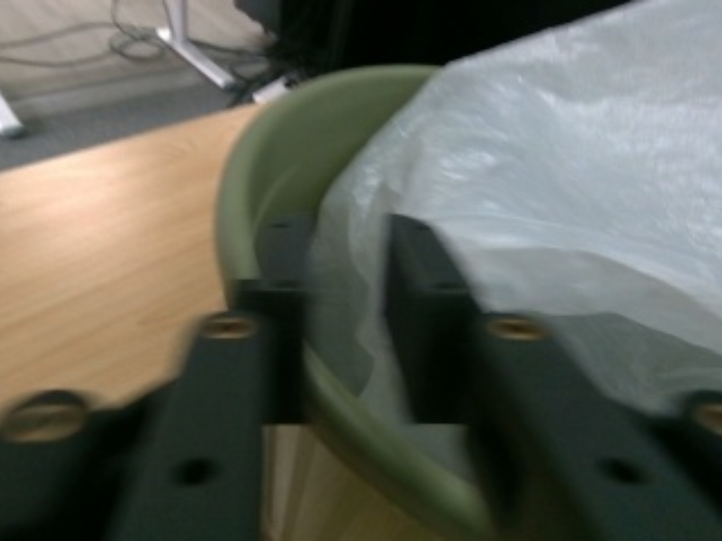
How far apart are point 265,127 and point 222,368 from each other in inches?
4.99

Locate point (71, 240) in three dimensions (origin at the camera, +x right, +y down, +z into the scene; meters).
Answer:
(-0.228, -0.024, 0.364)

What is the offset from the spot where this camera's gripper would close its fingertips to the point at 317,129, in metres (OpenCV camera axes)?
(-0.014, -0.054, 0.096)

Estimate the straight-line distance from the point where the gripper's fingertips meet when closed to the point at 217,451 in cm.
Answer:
6.4

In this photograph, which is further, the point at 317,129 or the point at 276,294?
the point at 317,129

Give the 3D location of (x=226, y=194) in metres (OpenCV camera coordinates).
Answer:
(-0.039, -0.022, 0.138)

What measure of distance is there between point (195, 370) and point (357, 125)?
178mm

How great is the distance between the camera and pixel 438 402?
0.084 meters

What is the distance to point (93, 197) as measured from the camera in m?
0.402

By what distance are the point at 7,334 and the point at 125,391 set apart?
0.090 metres

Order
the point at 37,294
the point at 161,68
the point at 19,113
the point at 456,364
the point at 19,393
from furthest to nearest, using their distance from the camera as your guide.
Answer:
the point at 161,68 → the point at 19,113 → the point at 37,294 → the point at 19,393 → the point at 456,364

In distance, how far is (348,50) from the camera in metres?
1.614

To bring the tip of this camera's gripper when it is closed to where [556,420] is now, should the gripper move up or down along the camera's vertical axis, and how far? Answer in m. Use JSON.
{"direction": "down", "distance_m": 0.021}

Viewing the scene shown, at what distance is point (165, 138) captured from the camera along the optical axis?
0.485 m

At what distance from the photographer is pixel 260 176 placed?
169mm

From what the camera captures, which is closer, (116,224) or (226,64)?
(116,224)

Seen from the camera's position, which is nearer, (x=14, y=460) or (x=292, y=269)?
(x=14, y=460)

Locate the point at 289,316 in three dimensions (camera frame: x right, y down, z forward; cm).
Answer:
(-1.2, 0.8, 8.4)

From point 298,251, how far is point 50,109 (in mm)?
1798

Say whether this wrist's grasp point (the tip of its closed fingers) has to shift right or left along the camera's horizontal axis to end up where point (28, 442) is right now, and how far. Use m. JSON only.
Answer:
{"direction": "left", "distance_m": 0.032}

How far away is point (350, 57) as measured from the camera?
1.638 metres

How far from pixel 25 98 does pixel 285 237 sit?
73.50 inches

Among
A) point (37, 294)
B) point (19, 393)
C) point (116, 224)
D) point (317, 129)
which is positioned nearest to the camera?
point (317, 129)

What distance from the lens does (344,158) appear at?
223 mm

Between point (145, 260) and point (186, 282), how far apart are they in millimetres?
39

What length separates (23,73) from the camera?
160.7cm

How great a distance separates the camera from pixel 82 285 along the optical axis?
1.111ft
